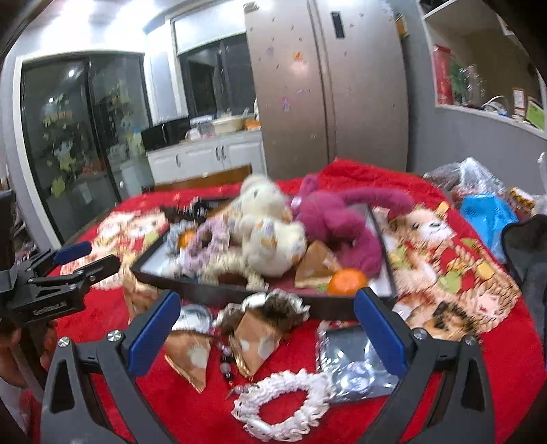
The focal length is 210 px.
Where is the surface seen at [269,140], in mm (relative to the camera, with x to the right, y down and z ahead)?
(12, -531, 1185)

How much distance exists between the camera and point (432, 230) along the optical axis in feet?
0.788

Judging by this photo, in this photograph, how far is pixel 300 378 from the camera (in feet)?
0.430

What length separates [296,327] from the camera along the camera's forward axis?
0.185 meters

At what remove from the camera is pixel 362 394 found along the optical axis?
109mm

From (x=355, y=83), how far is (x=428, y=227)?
3.399ft

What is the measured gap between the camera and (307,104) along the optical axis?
40.00 inches

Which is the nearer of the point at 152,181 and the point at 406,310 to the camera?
the point at 406,310

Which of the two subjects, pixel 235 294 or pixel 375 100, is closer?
pixel 235 294

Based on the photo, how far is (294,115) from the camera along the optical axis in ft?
3.502

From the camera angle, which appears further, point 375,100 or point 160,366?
point 375,100

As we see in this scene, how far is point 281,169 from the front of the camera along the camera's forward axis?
127.6 cm

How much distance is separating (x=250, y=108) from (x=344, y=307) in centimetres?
204.5

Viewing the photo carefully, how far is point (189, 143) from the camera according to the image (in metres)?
1.714

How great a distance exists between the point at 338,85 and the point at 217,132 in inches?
45.80

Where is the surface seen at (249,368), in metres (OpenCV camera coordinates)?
(-0.015, 0.116, 0.146)

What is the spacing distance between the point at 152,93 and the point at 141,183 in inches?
42.17

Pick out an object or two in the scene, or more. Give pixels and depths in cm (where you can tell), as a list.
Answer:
- white scrunchie [284,400]: 12.3 cm
- clear bag [352,362]
- magenta plush [338,219]: 22.4 cm
- dark tray [219,289]: 19.4 cm
- cream plush [270,232]: 19.7 cm
- blue bag [485,215]
